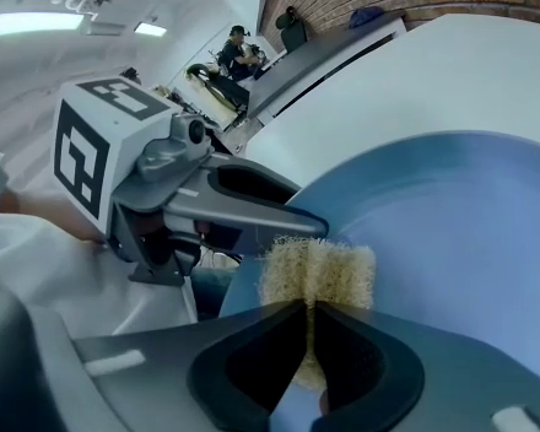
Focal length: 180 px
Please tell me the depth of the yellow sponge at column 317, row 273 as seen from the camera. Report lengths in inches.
4.4 inches.
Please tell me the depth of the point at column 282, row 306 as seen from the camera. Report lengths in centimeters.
10.3 centimeters.
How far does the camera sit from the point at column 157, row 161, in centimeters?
10.6 centimeters.
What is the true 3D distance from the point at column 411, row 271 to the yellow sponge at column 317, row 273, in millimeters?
58 millimeters.
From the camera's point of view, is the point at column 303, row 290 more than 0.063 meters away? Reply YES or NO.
YES.
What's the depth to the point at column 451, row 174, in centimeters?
7.6 centimeters.
